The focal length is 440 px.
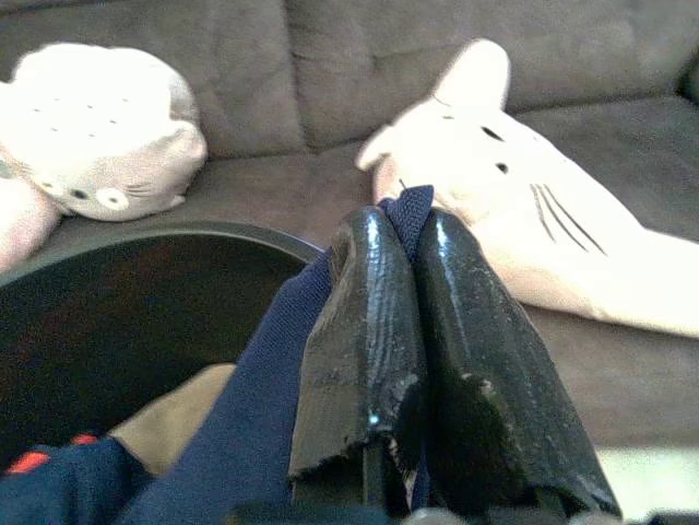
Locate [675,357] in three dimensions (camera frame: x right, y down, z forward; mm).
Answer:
(343, 105, 464)

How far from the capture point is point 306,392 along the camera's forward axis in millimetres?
60

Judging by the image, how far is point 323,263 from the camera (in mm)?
107

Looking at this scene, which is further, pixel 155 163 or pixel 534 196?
pixel 155 163

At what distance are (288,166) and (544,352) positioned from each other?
79.1 cm

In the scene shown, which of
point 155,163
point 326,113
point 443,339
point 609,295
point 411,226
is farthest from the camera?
point 326,113

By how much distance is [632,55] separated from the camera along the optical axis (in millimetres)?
725

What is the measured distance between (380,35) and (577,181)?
449mm

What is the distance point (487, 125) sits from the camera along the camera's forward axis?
0.549 meters

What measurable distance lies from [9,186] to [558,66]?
890mm

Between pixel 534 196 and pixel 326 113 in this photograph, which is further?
pixel 326 113

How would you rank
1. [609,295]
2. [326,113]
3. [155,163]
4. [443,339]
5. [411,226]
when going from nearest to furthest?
[443,339] < [411,226] < [609,295] < [155,163] < [326,113]

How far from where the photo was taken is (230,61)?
31.18 inches

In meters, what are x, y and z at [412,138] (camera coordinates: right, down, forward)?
(0.079, -0.151, 0.563)

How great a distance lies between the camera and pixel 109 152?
0.639m

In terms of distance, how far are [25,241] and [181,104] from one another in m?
0.320

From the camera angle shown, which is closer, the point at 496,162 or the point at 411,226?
the point at 411,226

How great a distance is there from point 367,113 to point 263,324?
0.742 meters

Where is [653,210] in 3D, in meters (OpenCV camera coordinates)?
(0.381, -0.058, 0.552)

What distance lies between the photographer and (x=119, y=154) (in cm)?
64.1

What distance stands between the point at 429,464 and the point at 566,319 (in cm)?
48.8

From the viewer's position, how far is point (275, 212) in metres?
0.705

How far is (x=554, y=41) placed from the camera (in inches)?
28.18
